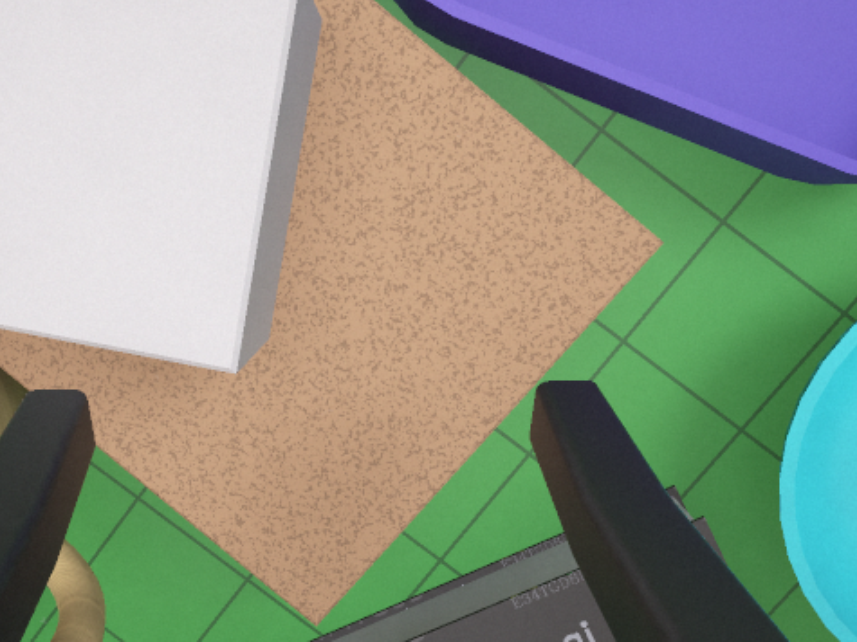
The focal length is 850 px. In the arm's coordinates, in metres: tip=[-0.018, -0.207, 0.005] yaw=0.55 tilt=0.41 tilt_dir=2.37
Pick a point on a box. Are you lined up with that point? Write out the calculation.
Box: pixel (367, 314)
Where the gripper would land: (337, 355)
Offset right in the picture ≈ 0.006 m
Offset up in the picture ≈ 0.008 m
Picture right, in the arm's axes = (cos(yaw), sin(yaw)) = (cos(0.55), sin(0.55)) = (0.853, 0.523)
Picture up, in the arm's axes = (-sin(yaw), cos(yaw)) = (-0.523, 0.853)
Move = offset right * picture right + offset up * picture up = 0.006 * (0.853, 0.523) + 0.008 * (-0.523, 0.853) = (0.001, 0.010) m
Goal = tip + move = (-0.018, -0.207) + (0.001, 0.010) = (-0.017, -0.197) m
Length of the move = sqrt(0.001^2 + 0.010^2) = 0.010 m
Lined up (within 0.02 m)? 0.010 < 0.02, so yes
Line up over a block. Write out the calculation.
Block: pixel (127, 168)
Where the gripper would land: (337, 355)
Offset right in the picture ≈ -0.030 m
Offset up in the picture ≈ 0.037 m
Picture right, in the arm's axes = (cos(yaw), sin(yaw)) = (cos(0.55), sin(0.55)) = (0.853, 0.523)
Picture up, in the arm's axes = (-sin(yaw), cos(yaw)) = (-0.523, 0.853)
Move = offset right * picture right + offset up * picture up = -0.030 * (0.853, 0.523) + 0.037 * (-0.523, 0.853) = (-0.045, 0.016) m
Goal = tip + move = (-0.018, -0.207) + (-0.045, 0.016) = (-0.063, -0.191) m
Length of the move = sqrt((-0.045)^2 + 0.016^2) = 0.048 m
Lined up already (within 0.02 m)? 0.048 >= 0.02, so no
